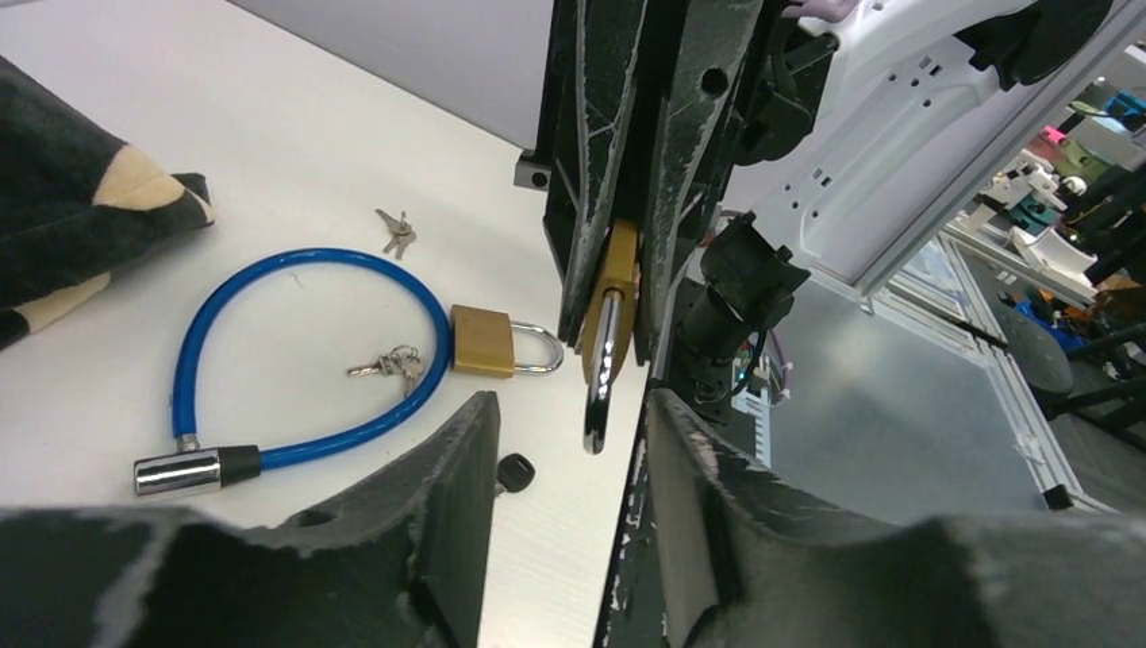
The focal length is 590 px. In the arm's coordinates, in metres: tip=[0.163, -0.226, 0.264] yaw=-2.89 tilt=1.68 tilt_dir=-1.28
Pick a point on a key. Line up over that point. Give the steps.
Key: at (515, 469)
Spot straight below the gripper: below the image
Gap right in the image ≈ 0.043 m
Gap up in the image ≈ 0.141 m
Image right, in the arm's axes = (cos(yaw), sin(yaw)) = (cos(-2.89), sin(-2.89)) = (-0.969, -0.249)
Image up, in the arm's axes = (-sin(yaw), cos(yaw)) = (0.249, -0.969)
Move = gap right × image right + gap up × image up = 0.043 × (-0.969, -0.249) + 0.141 × (0.249, -0.969) = (-0.007, -0.147) m
Goal = tip + move = (0.163, -0.226) + (-0.007, -0.147) = (0.156, -0.373) m
Length of the move = √((-0.007)² + (-0.147)²) = 0.147 m
Lined up already (within 0.02 m)? 0.147 ≥ 0.02, so no
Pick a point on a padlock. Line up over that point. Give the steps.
Padlock: at (483, 330)
Spot straight below the gripper: below the image
Gap right in the image ≈ 0.003 m
Gap up in the image ≈ 0.258 m
Image right, in the arm's axes = (cos(yaw), sin(yaw)) = (cos(-2.89), sin(-2.89)) = (-0.969, -0.249)
Image up, in the arm's axes = (-sin(yaw), cos(yaw)) = (0.249, -0.969)
Move = gap right × image right + gap up × image up = 0.003 × (-0.969, -0.249) + 0.258 × (0.249, -0.969) = (0.061, -0.251) m
Goal = tip + move = (0.163, -0.226) + (0.061, -0.251) = (0.224, -0.477) m
Length of the move = √(0.061² + (-0.251)²) = 0.258 m
Lined up already (within 0.02 m)? 0.258 ≥ 0.02, so no
